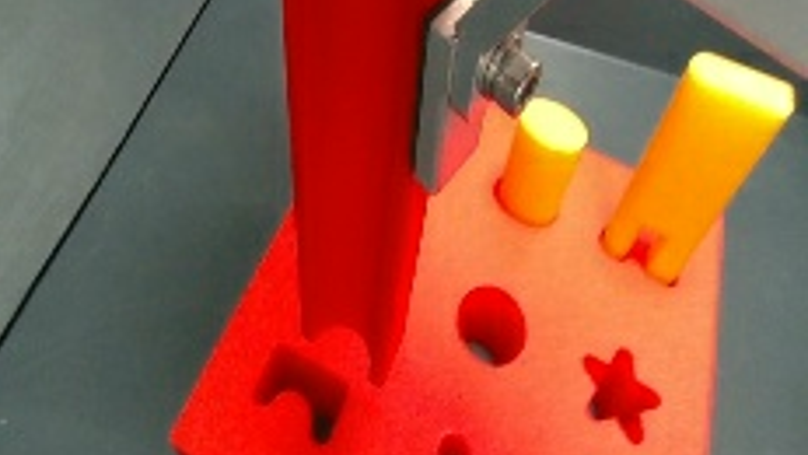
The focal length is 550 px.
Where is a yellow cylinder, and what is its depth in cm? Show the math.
Pixel: (547, 145)
Edge pixels: (511, 151), (572, 175)
Span in pixels = sqrt((572 - 511)**2 + (175 - 151)**2) = 66 px
Actual span ~ 3.3 cm
Depth = focal length * actual span / span in pixels = 550 * 3.3 / 66 = 27.5 cm
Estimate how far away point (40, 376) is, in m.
0.317
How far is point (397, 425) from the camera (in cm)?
25.9
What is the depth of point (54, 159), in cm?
35.9
